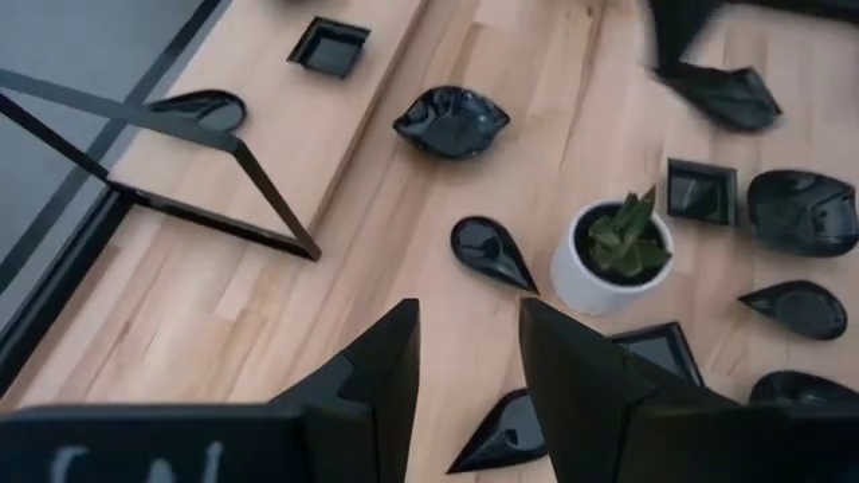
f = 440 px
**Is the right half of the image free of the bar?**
yes

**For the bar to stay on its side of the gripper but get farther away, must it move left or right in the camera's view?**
left

